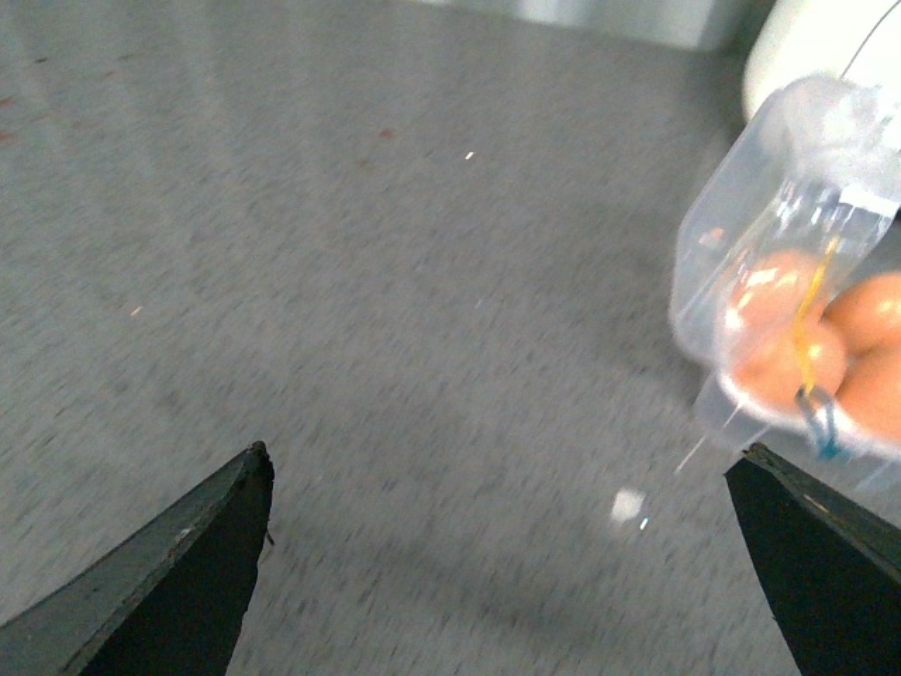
<question>Looking at this frame, how far are the fingertips from the brown egg at x=865, y=313 in cm? Roughly is fine.</question>
<answer>25 centimeters</answer>
